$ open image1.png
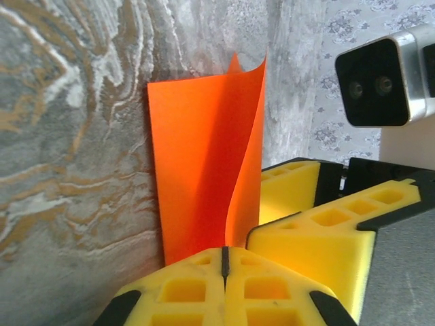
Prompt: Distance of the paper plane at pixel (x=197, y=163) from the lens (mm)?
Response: 92 millimeters

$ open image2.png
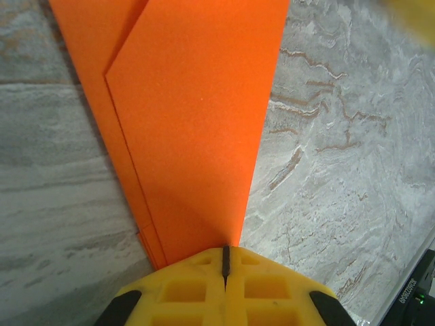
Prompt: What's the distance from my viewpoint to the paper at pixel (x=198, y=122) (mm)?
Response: 70 millimeters

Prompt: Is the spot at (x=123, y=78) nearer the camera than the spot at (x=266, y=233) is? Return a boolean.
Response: True

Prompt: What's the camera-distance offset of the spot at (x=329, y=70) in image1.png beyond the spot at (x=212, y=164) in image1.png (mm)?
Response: 478 millimeters

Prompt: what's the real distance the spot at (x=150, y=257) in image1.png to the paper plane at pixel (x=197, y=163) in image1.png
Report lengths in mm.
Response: 34 millimeters

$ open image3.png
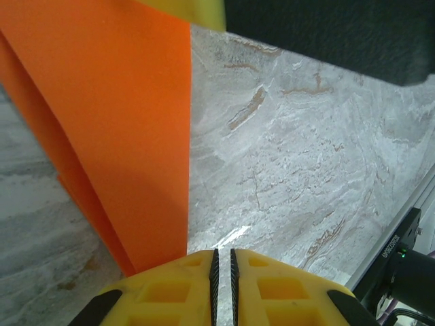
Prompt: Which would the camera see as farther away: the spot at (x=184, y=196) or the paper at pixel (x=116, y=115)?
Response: The spot at (x=184, y=196)

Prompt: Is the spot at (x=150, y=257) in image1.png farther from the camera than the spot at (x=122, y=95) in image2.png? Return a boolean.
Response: True

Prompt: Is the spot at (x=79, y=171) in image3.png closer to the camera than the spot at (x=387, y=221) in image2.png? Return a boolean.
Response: True

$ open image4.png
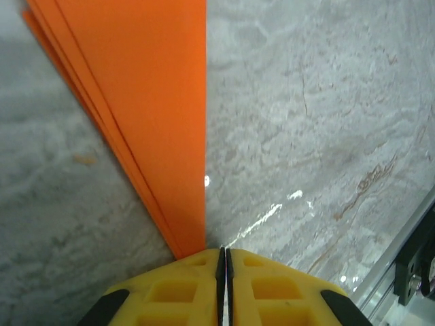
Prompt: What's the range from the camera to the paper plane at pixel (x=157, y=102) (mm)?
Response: 65 millimeters

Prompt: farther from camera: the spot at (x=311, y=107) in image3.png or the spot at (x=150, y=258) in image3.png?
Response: The spot at (x=311, y=107) in image3.png

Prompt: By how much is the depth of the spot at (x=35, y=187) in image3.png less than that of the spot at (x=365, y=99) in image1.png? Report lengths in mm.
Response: 76 millimeters

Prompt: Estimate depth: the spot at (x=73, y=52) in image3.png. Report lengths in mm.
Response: 62 millimeters

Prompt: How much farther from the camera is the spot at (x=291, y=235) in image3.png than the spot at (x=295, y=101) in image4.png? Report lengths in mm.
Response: 55 millimeters

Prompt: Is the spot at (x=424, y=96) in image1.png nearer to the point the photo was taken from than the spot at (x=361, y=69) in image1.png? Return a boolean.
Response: True

